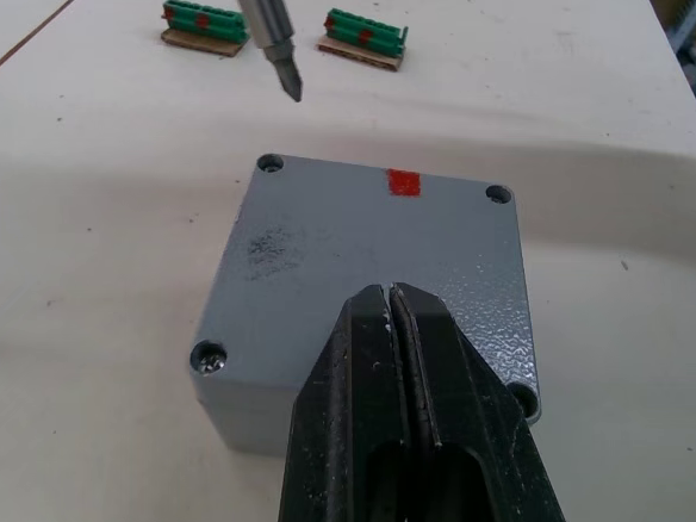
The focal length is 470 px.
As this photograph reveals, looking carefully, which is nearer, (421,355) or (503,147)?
(421,355)

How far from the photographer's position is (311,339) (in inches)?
4.12

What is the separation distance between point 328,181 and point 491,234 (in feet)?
0.157

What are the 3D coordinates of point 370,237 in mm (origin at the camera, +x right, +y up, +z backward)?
(6, 6, -124)

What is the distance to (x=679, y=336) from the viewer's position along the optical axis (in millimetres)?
180

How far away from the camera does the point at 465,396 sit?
6.4 cm

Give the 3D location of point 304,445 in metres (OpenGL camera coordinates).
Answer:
(-0.006, -0.024, -0.061)

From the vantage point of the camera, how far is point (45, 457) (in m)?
0.133

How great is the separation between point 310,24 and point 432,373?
0.277 m

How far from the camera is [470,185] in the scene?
13.8 cm

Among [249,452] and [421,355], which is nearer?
[421,355]

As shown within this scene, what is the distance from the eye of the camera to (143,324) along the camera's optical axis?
0.159 m

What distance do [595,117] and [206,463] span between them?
260 mm

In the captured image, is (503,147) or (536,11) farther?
(536,11)

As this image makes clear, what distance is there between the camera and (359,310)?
8.8cm

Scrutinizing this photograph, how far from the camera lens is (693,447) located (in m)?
0.154

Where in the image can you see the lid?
(378, 250)

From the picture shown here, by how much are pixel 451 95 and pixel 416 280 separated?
18.0 cm
